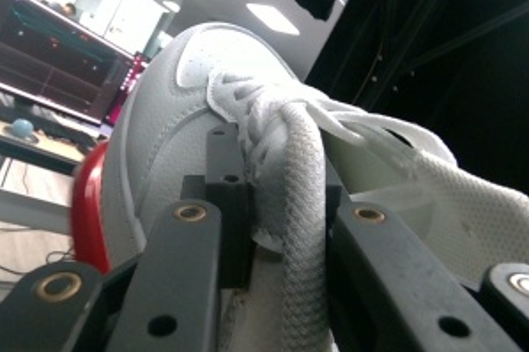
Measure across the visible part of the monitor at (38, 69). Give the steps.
Actual size: about 36.9 cm
Endpoints: (22, 103), (65, 17)
Size in the image = sqrt((65 - 22)^2 + (103 - 17)^2) = 96 px
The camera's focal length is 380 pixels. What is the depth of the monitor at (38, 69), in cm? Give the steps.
Depth = focal length * actual size / size in the image = 380 * 36.9 / 96 = 146.1 cm
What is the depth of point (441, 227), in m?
0.10
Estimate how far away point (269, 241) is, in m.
0.09
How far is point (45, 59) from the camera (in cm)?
146.2
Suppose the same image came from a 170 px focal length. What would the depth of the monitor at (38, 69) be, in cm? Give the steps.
Depth = focal length * actual size / size in the image = 170 * 36.9 / 96 = 65.3 cm
